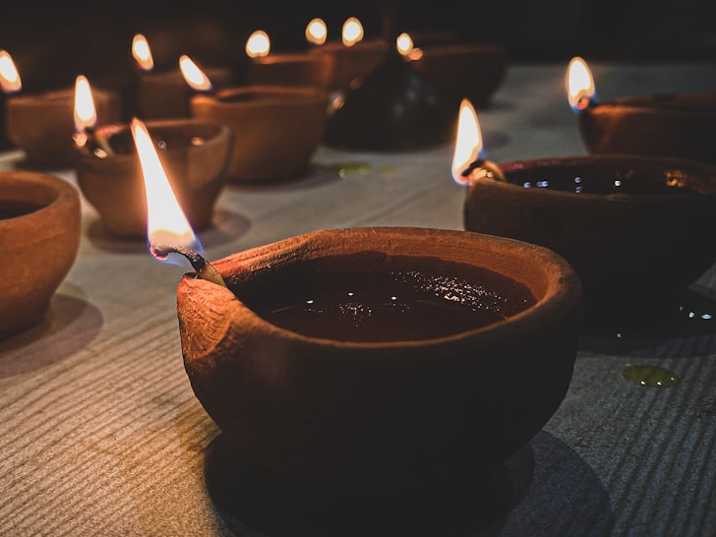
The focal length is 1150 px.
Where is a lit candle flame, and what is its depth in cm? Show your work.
Location: (160, 202)
Opposite edges: (135, 117), (182, 265)
Apparent span = sqrt((182 - 135)**2 + (265 - 117)**2) = 155 px
Physical span ~ 3.1 cm
Distance = focal length * physical span / apparent span = 1150 * 3.1 / 155 = 23.0 cm
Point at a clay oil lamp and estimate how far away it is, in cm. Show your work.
Location: (375, 351)
Opposite edges: (182, 335), (571, 367)
Apparent span = sqrt((571 - 182)**2 + (367 - 335)**2) = 390 px
Physical span ~ 6.8 cm
Distance = focal length * physical span / apparent span = 1150 * 6.8 / 390 = 20.1 cm
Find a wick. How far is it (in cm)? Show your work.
Location: (194, 262)
Opposite edges: (153, 244), (226, 284)
Apparent span = sqrt((226 - 153)**2 + (284 - 244)**2) = 83 px
Physical span ~ 1.6 cm
Distance = focal length * physical span / apparent span = 1150 * 1.6 / 83 = 22.2 cm
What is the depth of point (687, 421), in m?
0.240
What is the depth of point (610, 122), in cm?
34.5
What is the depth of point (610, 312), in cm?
27.7
